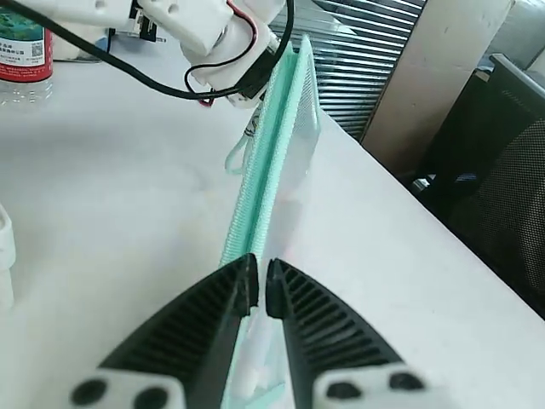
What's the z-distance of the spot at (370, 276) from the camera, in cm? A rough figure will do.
Approximately 43 cm.
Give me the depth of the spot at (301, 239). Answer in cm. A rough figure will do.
Estimated at 42 cm.
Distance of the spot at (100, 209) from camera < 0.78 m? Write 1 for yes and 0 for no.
1
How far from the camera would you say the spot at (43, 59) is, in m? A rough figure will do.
Somewhere near 0.36 m.
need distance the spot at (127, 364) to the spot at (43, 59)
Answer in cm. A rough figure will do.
My estimate is 37 cm.
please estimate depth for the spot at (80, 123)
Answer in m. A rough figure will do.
It's 0.40 m away.
